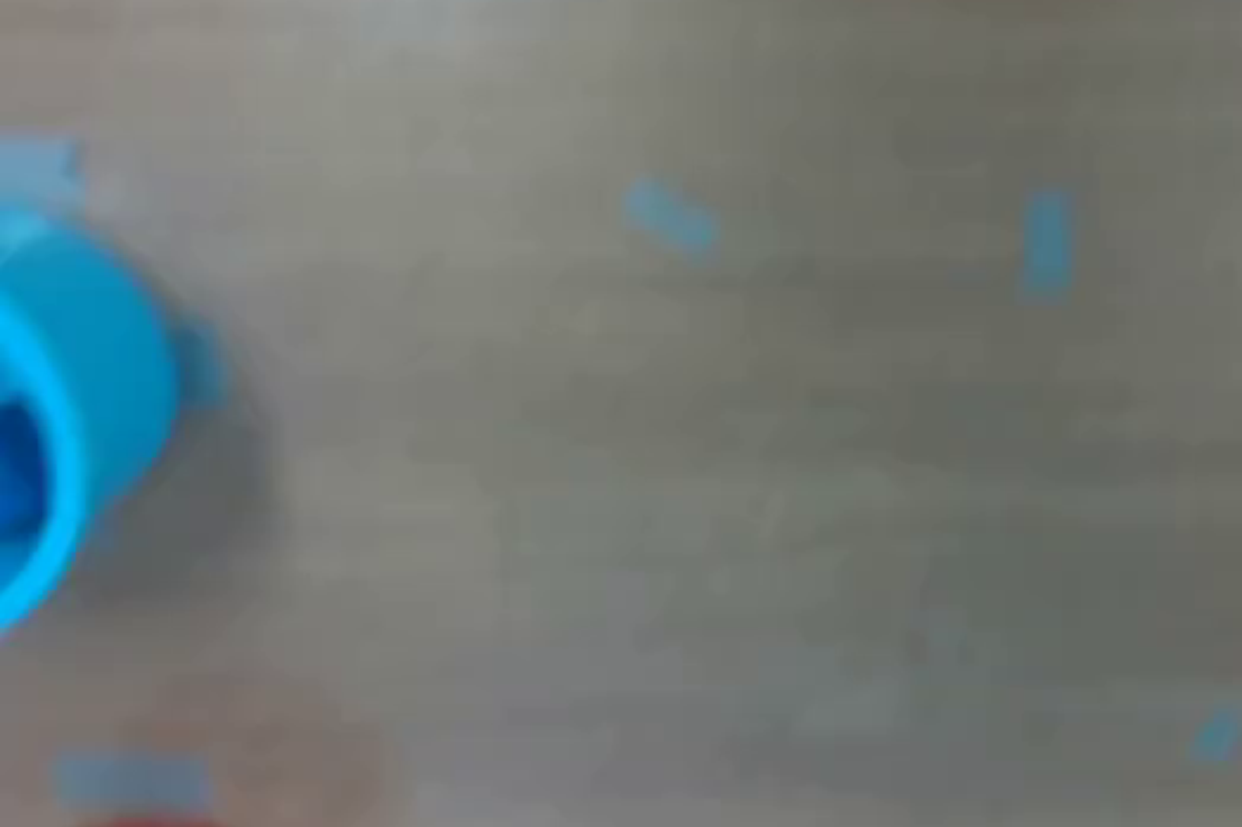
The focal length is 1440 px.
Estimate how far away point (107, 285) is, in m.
0.348
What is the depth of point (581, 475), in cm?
38.0
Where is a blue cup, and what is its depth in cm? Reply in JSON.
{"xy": [86, 340], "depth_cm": 32.3}
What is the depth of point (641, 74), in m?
0.344
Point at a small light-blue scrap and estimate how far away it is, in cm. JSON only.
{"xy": [124, 783], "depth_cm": 41.6}
